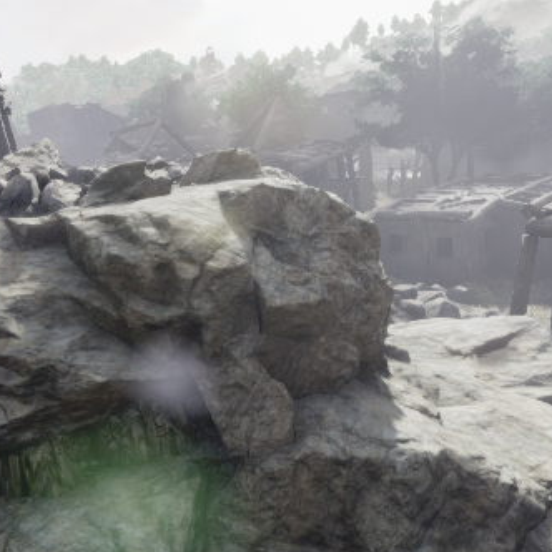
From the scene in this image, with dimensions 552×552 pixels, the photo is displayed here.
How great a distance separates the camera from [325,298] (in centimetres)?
847

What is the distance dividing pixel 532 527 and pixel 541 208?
35.2ft

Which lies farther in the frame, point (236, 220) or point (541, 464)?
point (541, 464)

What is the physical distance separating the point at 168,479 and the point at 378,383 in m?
4.98

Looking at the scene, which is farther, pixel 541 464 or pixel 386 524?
pixel 541 464

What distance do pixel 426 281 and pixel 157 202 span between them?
1890 cm

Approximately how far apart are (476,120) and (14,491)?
39.9 meters

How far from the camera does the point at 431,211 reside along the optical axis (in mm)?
25041

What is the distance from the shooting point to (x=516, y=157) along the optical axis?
47.1 m

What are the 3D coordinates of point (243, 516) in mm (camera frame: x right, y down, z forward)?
(-460, 3215, 7030)

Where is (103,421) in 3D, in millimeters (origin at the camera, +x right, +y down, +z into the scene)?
(-2413, 2036, 7091)

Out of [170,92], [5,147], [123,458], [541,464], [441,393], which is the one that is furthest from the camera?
[170,92]

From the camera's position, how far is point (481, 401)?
38.2 feet

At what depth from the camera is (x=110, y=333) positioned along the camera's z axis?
728 centimetres

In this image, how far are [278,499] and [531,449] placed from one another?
5359 millimetres

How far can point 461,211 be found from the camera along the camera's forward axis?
2418cm

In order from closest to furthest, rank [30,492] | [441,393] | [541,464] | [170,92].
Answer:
[30,492] → [541,464] → [441,393] → [170,92]

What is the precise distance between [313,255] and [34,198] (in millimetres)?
5217

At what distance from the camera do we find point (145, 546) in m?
6.12

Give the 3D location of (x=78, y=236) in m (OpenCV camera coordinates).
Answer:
(-2.90, -0.57, 7.45)

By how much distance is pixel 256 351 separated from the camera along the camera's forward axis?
7.76 m

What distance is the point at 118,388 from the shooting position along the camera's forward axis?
22.6 feet

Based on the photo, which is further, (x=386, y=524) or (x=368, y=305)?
(x=368, y=305)
